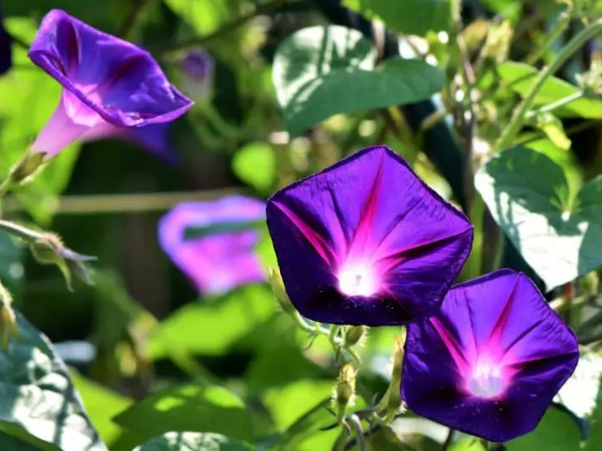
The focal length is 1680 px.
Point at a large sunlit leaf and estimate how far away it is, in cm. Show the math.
Pixel: (342, 77)
Edges: (273, 75), (443, 79)
Apparent span = √((443 − 273)² + (79 − 75)²) = 170 px
Physical span ≈ 5.3 cm
Depth = focal length × physical span ÷ apparent span = 1680 × 5.3 ÷ 170 = 52.4 cm
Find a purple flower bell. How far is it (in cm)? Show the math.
Pixel: (367, 242)
Edges: (270, 229), (468, 254)
Apparent span = √((468 − 270)² + (254 − 229)²) = 200 px
Physical span ≈ 5.2 cm
Depth = focal length × physical span ÷ apparent span = 1680 × 5.2 ÷ 200 = 43.7 cm
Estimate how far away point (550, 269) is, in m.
0.458
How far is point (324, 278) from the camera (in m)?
0.440
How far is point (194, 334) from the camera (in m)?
0.739
